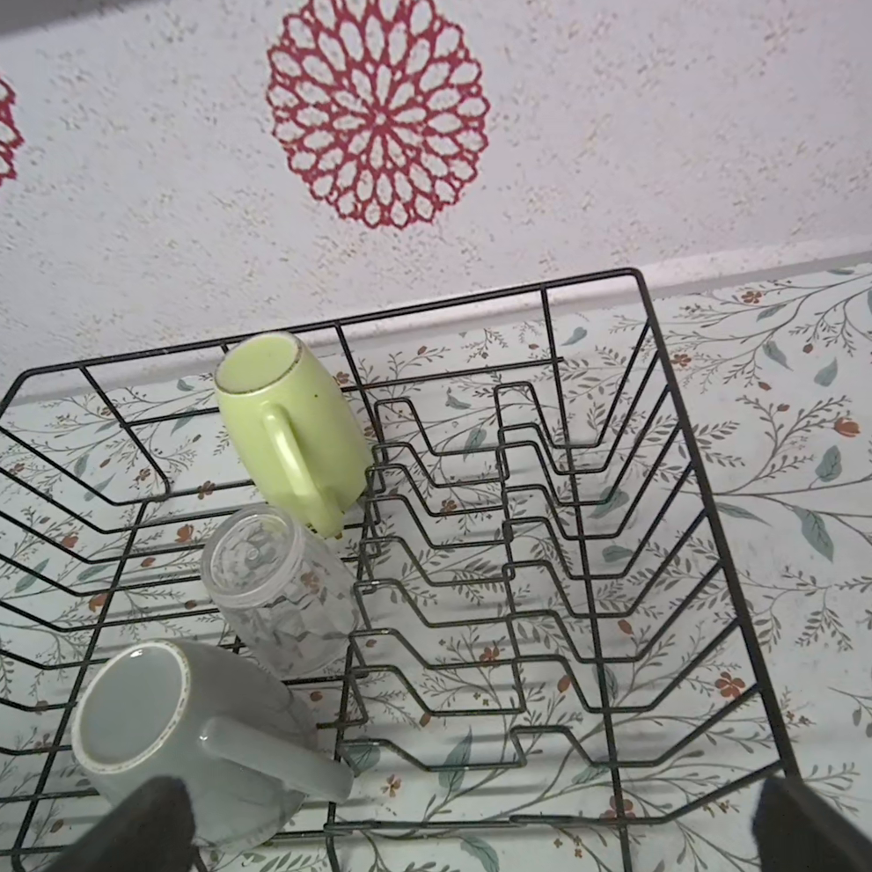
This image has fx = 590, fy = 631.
Looking at this image, is the gripper to the left of the lime-green mug at 291,421? Nope.
Image-space vertical direction needed to move the lime-green mug at 291,421 onto the grey mug at 186,738: up or down? down
Left or right: which lateral move takes the gripper toward the grey mug at 186,738? left
